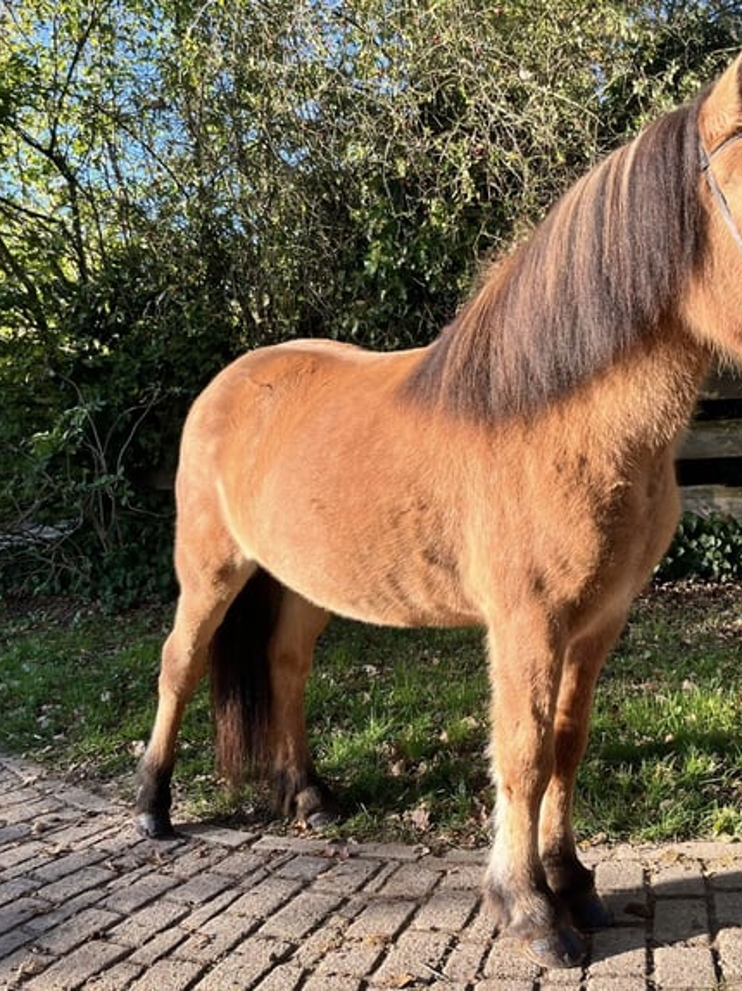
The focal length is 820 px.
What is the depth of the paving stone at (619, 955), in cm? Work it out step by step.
Endpoints: (616, 928), (616, 990)
Real size ≈ 20.1 cm
Size in the image = 990 - 928 = 62 px
Depth = focal length * real size / size in the image = 820 * 20.1 / 62 = 265.8 cm
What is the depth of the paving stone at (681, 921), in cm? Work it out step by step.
Endpoints: (653, 922), (709, 922)
Real size ≈ 19.1 cm
Size in the image = 709 - 653 = 56 px
Depth = focal length * real size / size in the image = 820 * 19.1 / 56 = 279.7 cm
